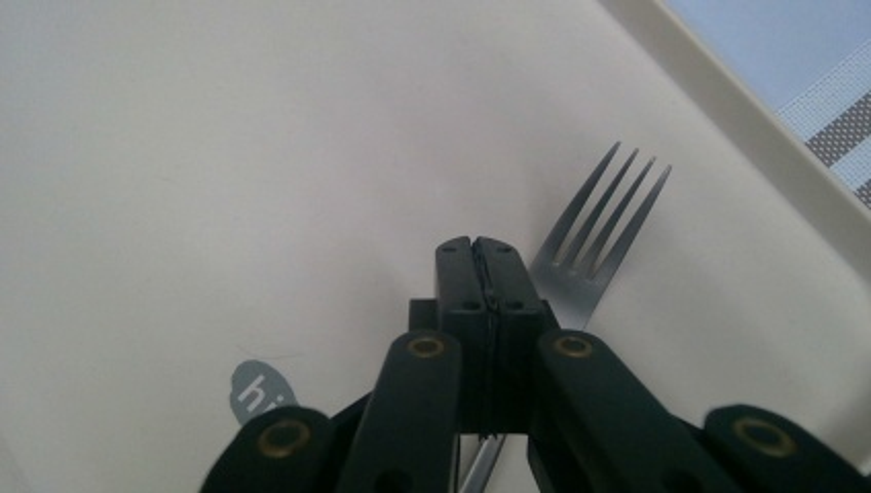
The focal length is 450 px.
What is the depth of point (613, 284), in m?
0.15
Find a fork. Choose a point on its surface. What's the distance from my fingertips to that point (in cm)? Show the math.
Where the fingertips would meet: at (470, 272), depth ≈ 11.2 cm
Fork: at (572, 276), depth ≈ 14.4 cm
Forward = object depth − fingertip depth = 14.4 − 11.2 = 3.2 cm
Right of the fingertips ≈ 3.6 cm
Down from the fingertips ≈ 0.3 cm
Total distance = √(forward² + right² + down²) = √(3.2² + 3.6² + 0.3²) = 4.8 cm
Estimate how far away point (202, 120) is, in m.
0.16
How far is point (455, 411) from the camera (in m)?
0.06
